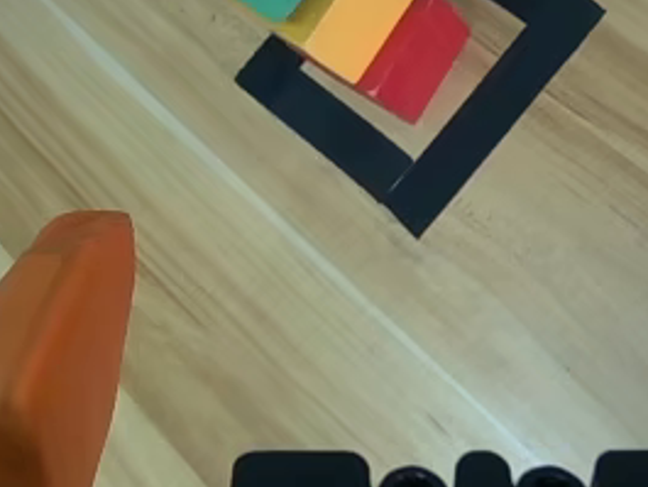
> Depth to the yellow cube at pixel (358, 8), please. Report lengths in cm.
28.3
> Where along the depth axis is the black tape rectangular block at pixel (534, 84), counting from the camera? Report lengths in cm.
32.8
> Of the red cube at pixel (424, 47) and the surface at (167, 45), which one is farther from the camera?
surface at (167, 45)
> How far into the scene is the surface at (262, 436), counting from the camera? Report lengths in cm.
35.1
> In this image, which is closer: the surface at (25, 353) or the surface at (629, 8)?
surface at (25, 353)
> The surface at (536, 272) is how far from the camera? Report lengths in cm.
31.9
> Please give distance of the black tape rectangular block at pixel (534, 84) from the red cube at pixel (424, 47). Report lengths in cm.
4.2
